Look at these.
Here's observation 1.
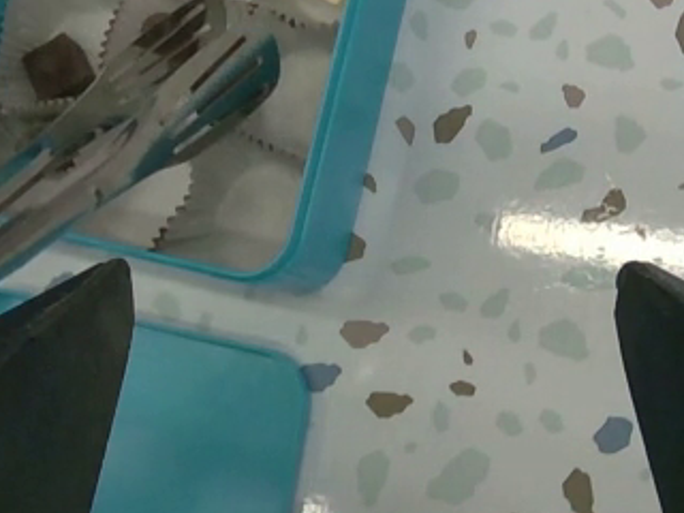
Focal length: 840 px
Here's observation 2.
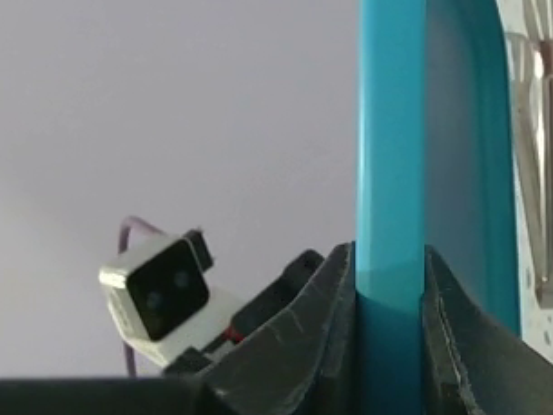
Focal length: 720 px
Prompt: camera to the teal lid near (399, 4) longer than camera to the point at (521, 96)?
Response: No.

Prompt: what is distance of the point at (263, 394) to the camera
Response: Around 7.6 cm.

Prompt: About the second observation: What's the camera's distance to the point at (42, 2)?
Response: Around 82.7 cm.

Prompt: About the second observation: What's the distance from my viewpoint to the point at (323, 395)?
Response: Around 7.6 cm.

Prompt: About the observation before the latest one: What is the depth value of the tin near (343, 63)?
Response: Around 31.8 cm.

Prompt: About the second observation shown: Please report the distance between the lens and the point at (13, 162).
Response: Around 83.7 cm.

